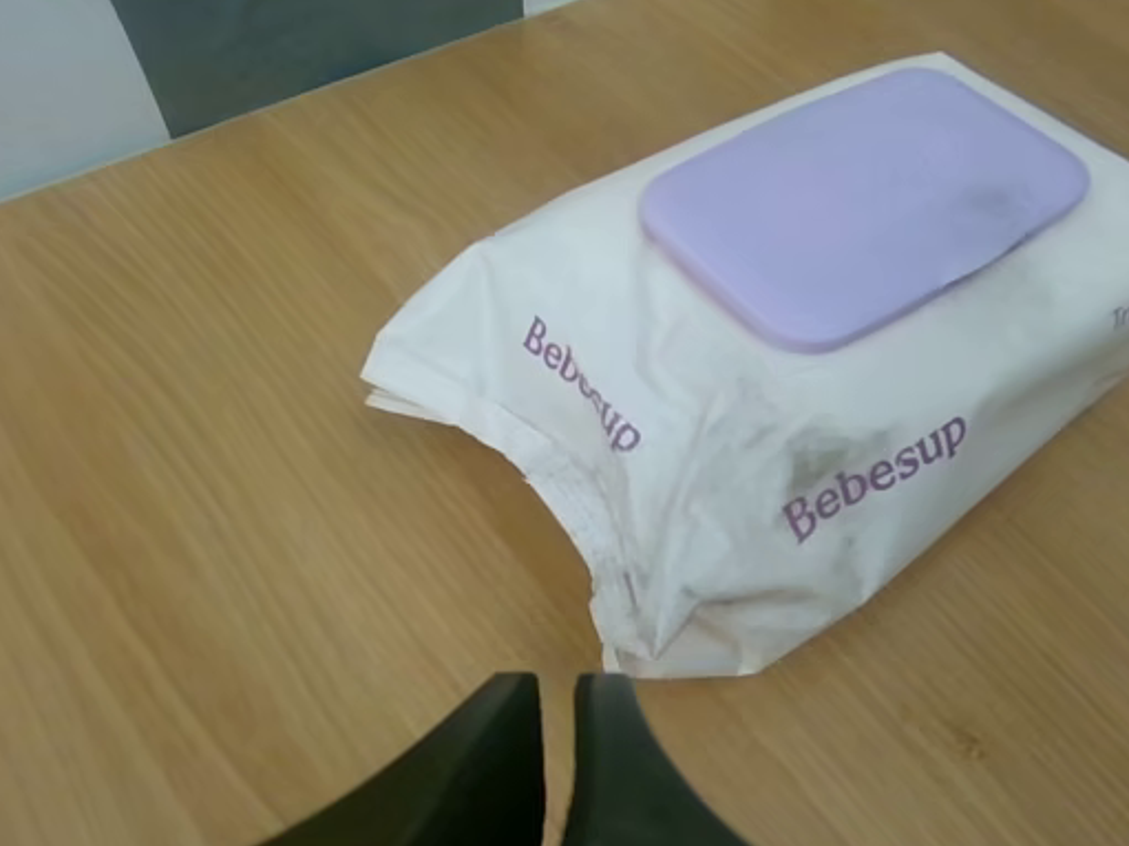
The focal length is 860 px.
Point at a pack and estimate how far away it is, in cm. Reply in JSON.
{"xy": [814, 429], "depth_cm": 18.2}
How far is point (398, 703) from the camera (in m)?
0.212
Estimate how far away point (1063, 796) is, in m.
0.213
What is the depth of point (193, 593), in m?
0.223
